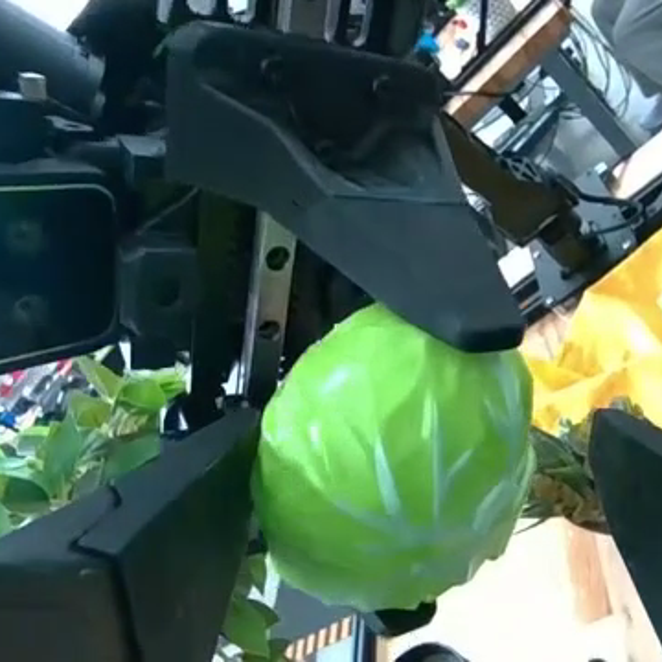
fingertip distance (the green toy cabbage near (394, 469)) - 1 in
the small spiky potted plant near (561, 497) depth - 18 in
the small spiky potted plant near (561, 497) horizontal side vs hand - right
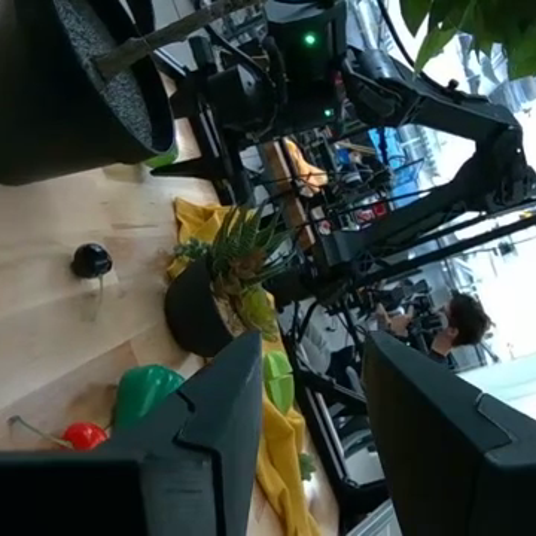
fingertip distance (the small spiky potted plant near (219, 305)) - 12 in
